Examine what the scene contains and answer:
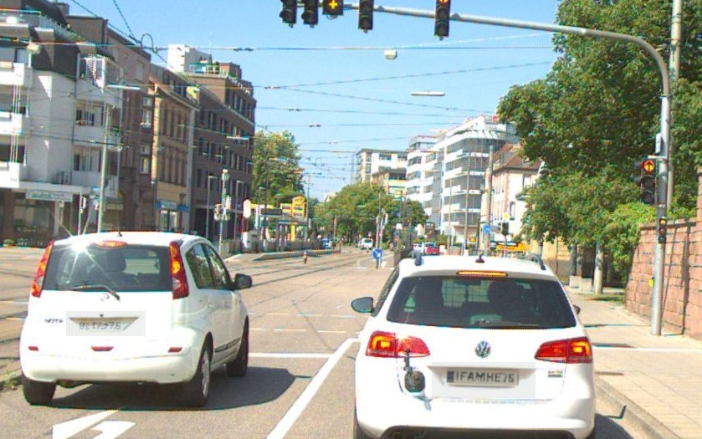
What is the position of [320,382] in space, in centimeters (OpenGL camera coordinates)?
(-32, -168, -1464)

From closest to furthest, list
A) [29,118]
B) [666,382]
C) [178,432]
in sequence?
[178,432], [666,382], [29,118]

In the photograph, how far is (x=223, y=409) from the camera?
40.4ft

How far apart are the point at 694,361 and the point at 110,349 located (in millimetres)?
8376

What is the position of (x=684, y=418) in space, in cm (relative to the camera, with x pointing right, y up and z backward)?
(285, -162, -1132)

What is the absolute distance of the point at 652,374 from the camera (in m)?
15.4

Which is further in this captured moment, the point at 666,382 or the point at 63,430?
the point at 666,382

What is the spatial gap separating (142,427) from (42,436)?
0.86 m

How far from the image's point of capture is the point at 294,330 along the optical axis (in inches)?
864

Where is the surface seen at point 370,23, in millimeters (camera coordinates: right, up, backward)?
(352, 3368, -24505)

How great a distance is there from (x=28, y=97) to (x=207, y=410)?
7236 centimetres

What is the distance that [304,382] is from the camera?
14.6 metres

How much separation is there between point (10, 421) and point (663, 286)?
52.6 ft

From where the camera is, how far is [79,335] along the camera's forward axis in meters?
12.6

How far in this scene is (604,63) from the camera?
34314mm

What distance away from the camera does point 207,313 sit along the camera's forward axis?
12.7 metres

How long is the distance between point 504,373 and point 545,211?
53574 mm

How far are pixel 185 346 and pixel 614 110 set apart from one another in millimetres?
27432

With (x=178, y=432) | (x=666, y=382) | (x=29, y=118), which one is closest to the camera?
(x=178, y=432)

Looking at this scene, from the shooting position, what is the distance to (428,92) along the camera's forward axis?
68.5 m

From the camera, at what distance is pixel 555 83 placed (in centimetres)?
3665
